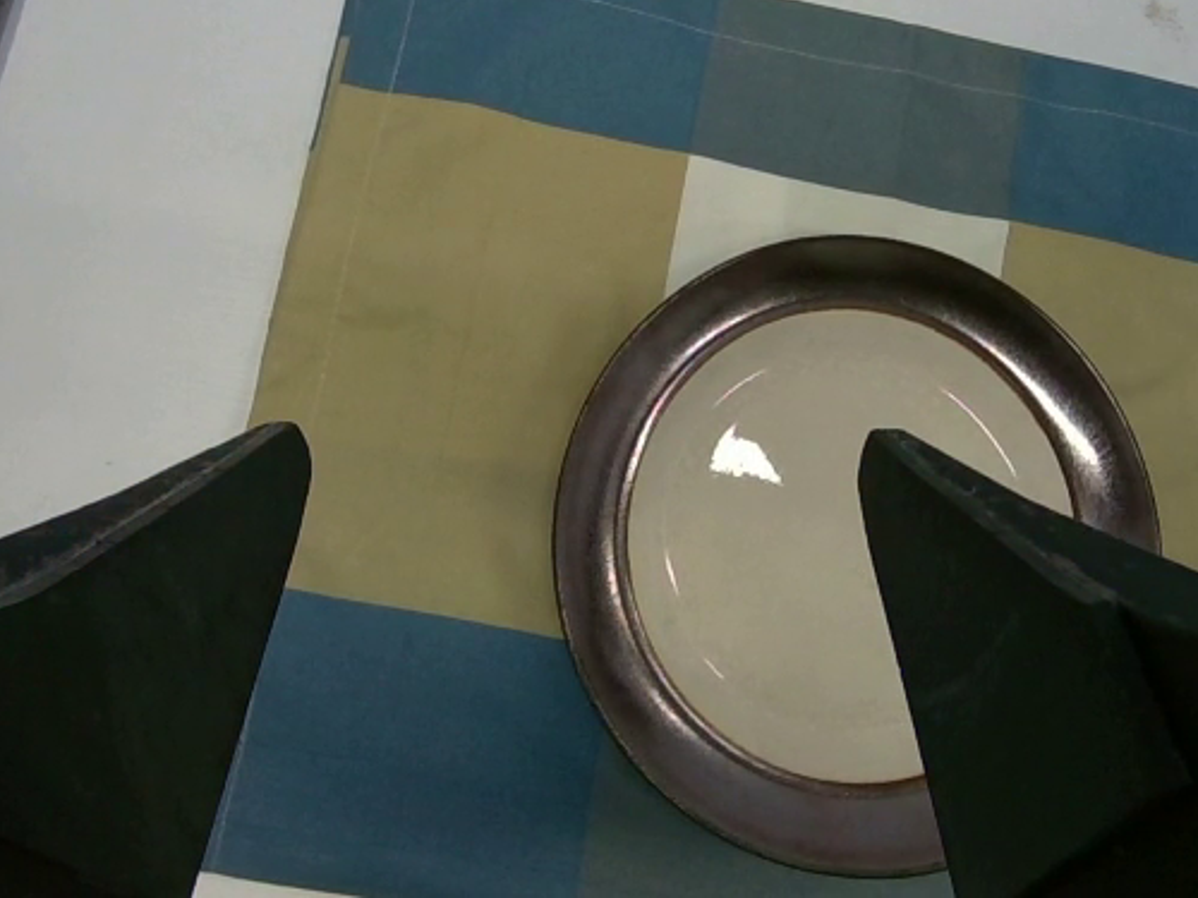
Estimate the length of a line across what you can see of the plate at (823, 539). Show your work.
Physical size ~ 22.0 cm
Edges: (658, 786), (1000, 281)
Size in the image = sqrt((1000 - 658)**2 + (786 - 281)**2) = 610 px
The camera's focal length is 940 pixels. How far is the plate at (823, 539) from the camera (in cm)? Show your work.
Distance from the camera = focal length * physical size / size in the image = 940 * 22.0 / 610 = 33.9 cm
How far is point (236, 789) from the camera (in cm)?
31.9
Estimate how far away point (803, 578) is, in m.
0.344
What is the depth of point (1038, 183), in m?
0.394
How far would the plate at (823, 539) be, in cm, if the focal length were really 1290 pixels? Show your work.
Distance from the camera = focal length * physical size / size in the image = 1290 * 22.0 / 610 = 46.5 cm
